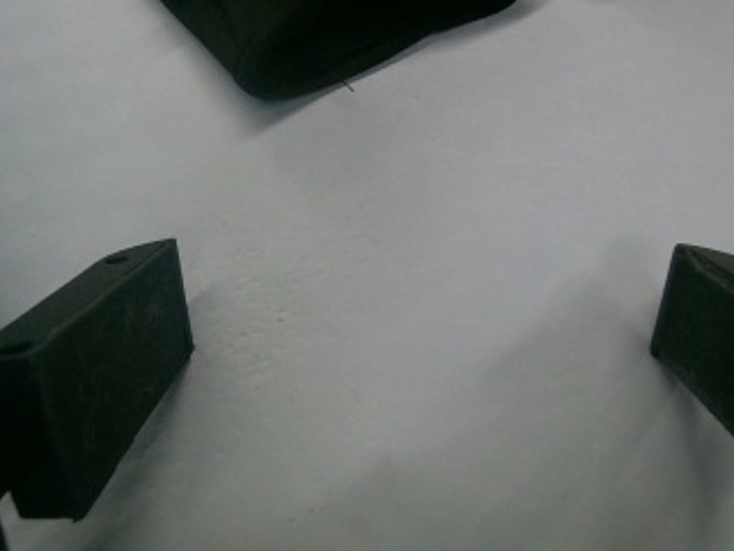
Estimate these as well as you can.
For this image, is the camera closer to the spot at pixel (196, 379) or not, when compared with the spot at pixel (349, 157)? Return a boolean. True
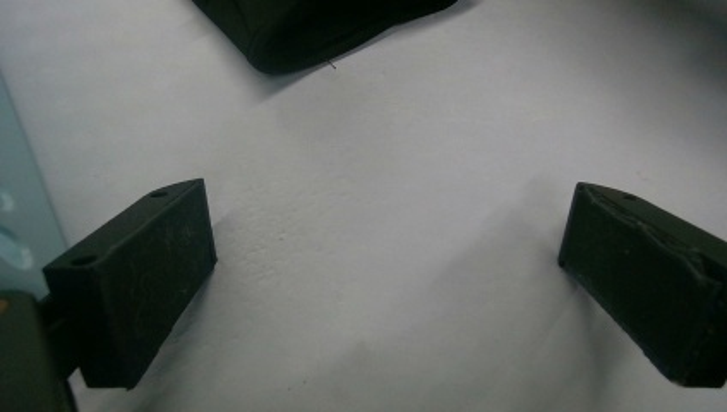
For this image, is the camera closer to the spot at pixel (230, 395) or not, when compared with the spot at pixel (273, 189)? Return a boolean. True
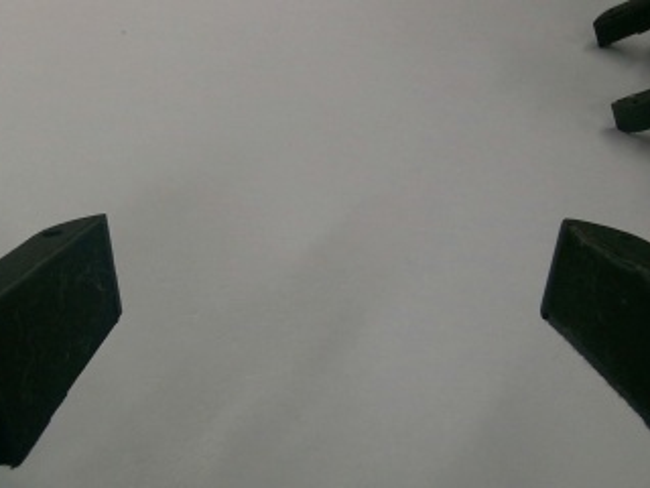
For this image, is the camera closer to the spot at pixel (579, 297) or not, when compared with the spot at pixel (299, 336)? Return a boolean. True
